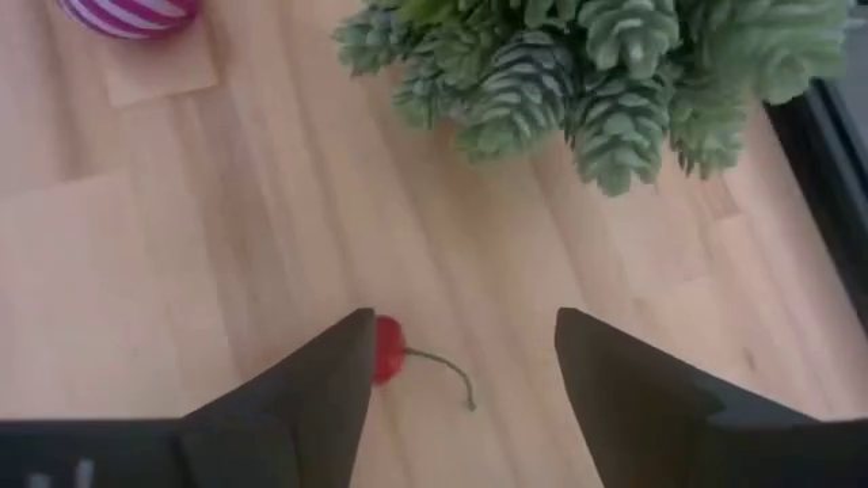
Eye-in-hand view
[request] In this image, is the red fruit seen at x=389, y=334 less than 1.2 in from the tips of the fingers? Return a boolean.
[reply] False
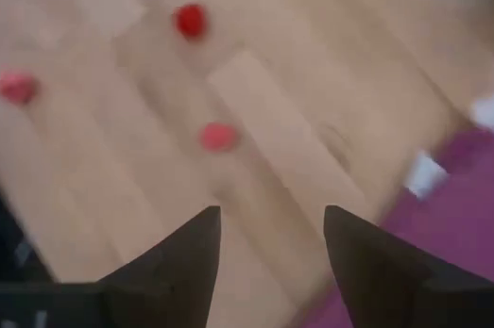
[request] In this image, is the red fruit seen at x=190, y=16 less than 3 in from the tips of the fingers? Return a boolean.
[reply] False
